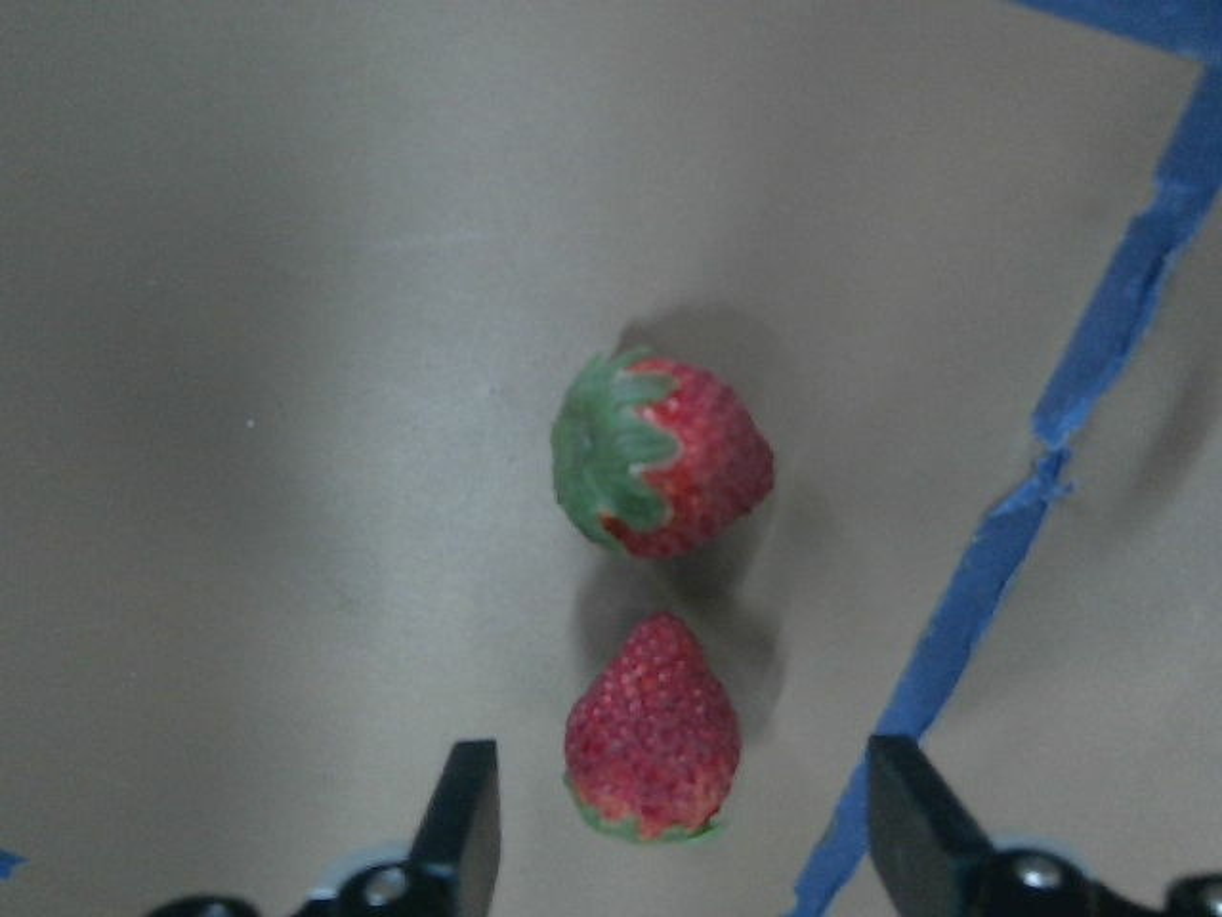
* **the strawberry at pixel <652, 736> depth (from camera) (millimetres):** 149
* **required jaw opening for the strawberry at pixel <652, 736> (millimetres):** 30
